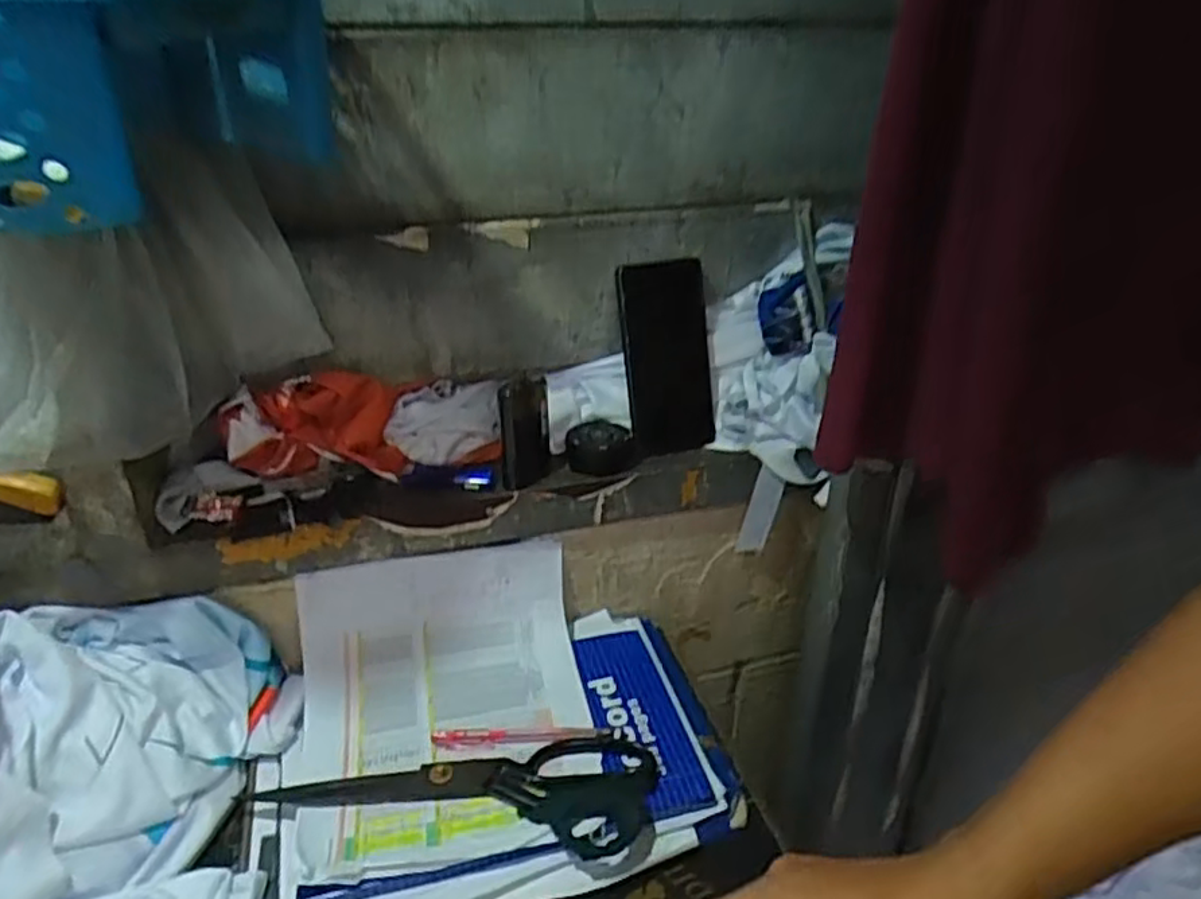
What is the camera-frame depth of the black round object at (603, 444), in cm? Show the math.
Edges: (565, 447), (634, 447)
Actual size across the line of sight ≈ 6.1 cm
Size in the image = 634 − 565 = 69 px
Focal length ≈ 780 px
Distance = focal length × actual size ÷ size in the image = 780 × 6.1 ÷ 69 = 69.0 cm
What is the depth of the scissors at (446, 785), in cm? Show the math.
Edges: (248, 801), (622, 740)
Actual size across the line of sight ≈ 27.5 cm
Size in the image = √((622 − 248)² + (801 − 740)²) = 379 px
Distance = focal length × actual size ÷ size in the image = 780 × 27.5 ÷ 379 = 56.6 cm
